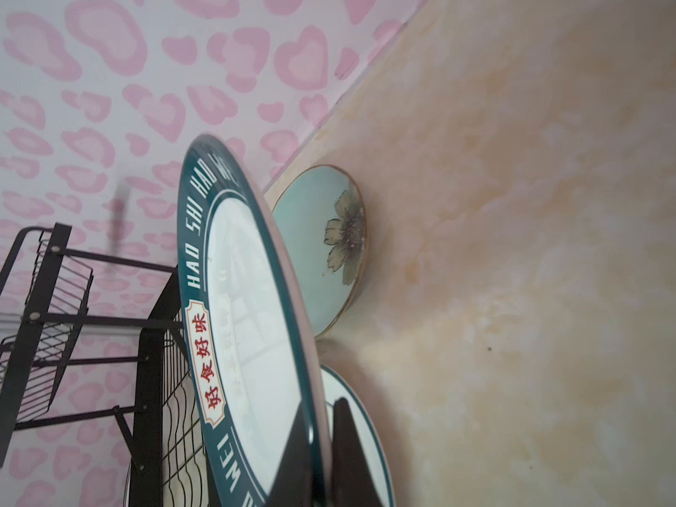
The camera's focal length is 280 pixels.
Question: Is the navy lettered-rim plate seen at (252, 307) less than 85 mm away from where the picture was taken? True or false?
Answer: False.

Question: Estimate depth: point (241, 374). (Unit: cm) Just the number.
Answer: 18.5

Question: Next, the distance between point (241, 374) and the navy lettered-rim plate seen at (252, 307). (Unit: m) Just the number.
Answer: 0.051

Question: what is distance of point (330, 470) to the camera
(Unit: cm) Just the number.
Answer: 6.7

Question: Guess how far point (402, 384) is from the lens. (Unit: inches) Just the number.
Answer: 9.7

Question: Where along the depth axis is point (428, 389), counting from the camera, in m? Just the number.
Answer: 0.230

